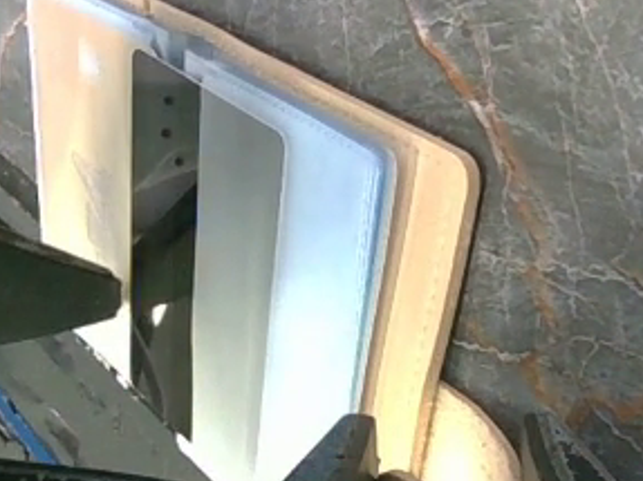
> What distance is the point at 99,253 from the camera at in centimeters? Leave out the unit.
24.8
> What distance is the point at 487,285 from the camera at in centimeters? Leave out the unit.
15.3
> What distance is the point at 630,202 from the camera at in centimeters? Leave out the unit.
12.8
